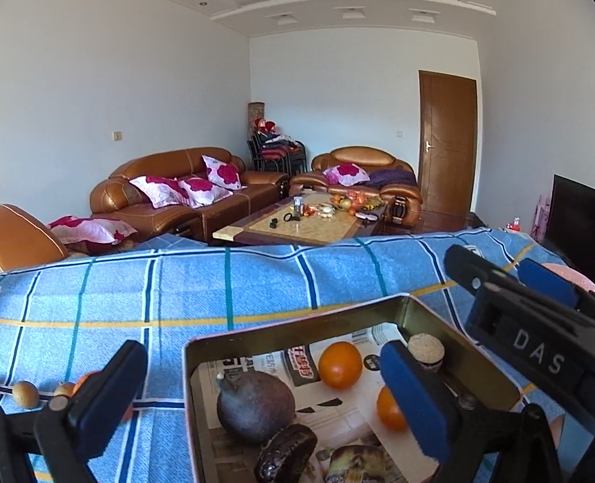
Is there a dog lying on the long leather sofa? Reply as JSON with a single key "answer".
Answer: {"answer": "no"}
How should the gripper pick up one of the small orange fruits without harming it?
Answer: Close the jaws gently around its sides and lift slowly so the skin isn't bruised.
How far is it from the blue checked cloth at pixel (x=179, y=297) over to the metal tin at pixel (x=299, y=324) (centimeters)? Answer in JSON.
Answer: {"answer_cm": 11.7}
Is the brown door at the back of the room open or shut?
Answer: Shut
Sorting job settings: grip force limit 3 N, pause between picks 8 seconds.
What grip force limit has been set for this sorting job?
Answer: The grip force limit is set to 3 N.
The door at pixel (x=448, y=145) to the spot at pixel (x=256, y=405), how far (centimeters)? Answer in JSON.
Answer: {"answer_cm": 434.5}
Let me know the depth of the spot at pixel (x=285, y=456). [centimeters] Answer in JSON.
Answer: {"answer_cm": 11.1}
